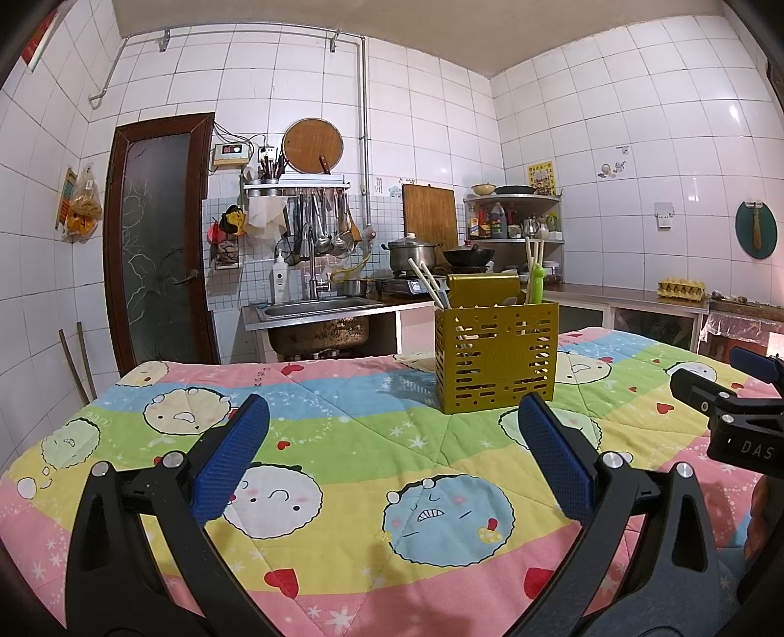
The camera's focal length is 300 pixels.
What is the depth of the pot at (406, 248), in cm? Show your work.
True size ≈ 25.4 cm
Edges: (390, 263), (435, 245)
Size in pixels = √((435 - 390)² + (263 - 245)²) = 48 px
Depth = focal length × true size / size in pixels = 300 × 25.4 / 48 = 158.8 cm
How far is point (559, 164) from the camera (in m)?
1.847
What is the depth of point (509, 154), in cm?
223.4
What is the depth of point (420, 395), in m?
0.397
